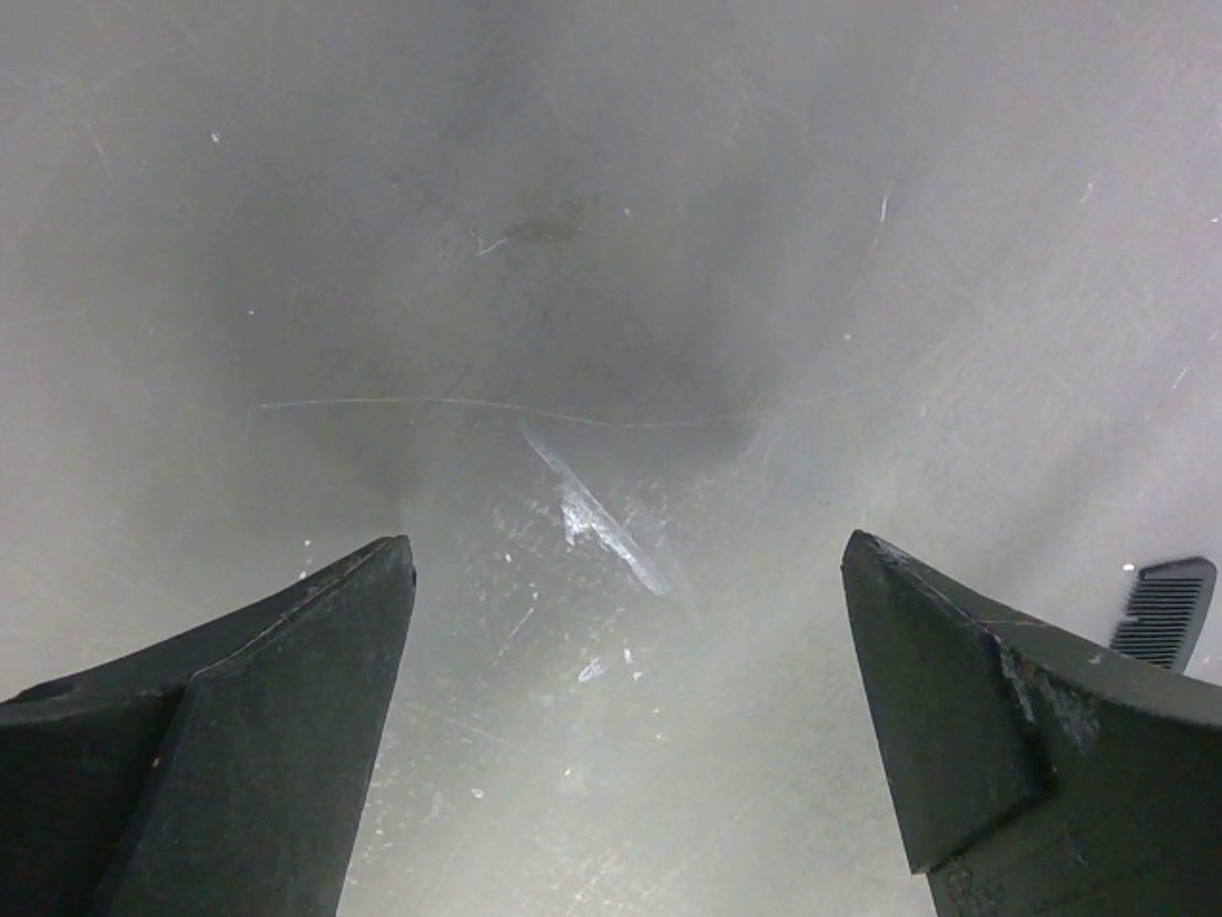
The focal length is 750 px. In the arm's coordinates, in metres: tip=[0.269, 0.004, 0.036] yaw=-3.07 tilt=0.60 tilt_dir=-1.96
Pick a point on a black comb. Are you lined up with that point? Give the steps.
Black comb: at (1169, 600)
Spot straight below the gripper: (597, 511)
Offset right in the picture ≈ 0.186 m
Offset up in the picture ≈ -0.055 m
Picture right, in the arm's axes = (cos(yaw), sin(yaw)) = (cos(-3.07), sin(-3.07)) = (-0.997, -0.072)
Picture up, in the arm's axes = (-sin(yaw), cos(yaw)) = (0.072, -0.997)
Move = offset right · picture right + offset up · picture up = 0.186 · (-0.997, -0.072) + (-0.055) · (0.072, -0.997) = (-0.189, 0.041) m
New position = tip + move = (0.269, 0.004) + (-0.189, 0.041) = (0.080, 0.045) m
Distance to move = √((-0.189)² + 0.041²) = 0.193 m
Lined up (within 0.02 m)? 0.193 ≥ 0.02, so no
